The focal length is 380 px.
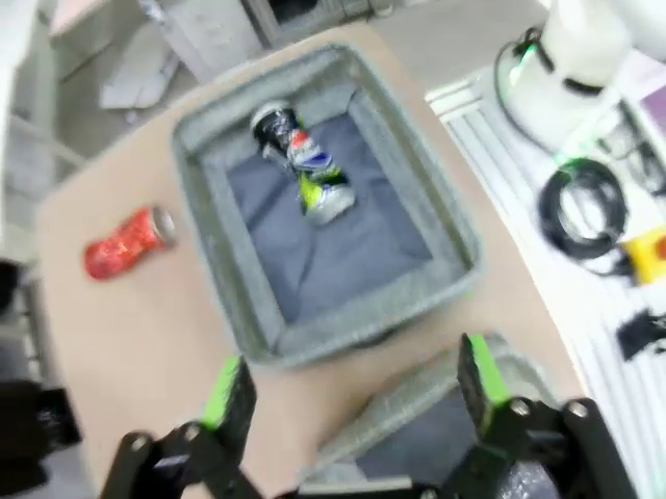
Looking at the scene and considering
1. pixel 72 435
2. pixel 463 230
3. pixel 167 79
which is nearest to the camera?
pixel 463 230

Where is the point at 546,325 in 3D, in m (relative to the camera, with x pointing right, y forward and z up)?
(0.219, 0.342, -0.073)

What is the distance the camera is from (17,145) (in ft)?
4.225

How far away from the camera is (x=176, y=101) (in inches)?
59.02

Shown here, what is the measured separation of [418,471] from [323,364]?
5.81 inches

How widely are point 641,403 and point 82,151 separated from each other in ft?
7.366

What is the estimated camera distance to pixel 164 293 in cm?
41.5

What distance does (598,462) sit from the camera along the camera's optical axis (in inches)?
2.53

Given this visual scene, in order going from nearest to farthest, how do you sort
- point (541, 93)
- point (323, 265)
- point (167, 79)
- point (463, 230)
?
point (463, 230), point (323, 265), point (541, 93), point (167, 79)

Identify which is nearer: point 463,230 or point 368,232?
point 463,230

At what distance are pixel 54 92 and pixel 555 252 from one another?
2.733 meters

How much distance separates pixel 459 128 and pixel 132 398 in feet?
1.961

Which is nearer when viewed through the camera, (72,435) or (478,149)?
(478,149)

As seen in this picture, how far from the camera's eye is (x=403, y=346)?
36.2cm

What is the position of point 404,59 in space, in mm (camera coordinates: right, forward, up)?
(294, 1412, 814)

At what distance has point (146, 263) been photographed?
16.84 inches

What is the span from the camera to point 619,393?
16.56 inches

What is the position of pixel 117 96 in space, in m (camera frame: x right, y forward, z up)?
(-1.075, 1.548, 0.791)

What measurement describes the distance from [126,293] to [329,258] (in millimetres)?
263

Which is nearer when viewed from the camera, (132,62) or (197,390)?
(197,390)

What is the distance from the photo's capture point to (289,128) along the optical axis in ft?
1.220

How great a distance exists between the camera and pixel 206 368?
0.389 m

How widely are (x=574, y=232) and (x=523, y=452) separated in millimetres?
495
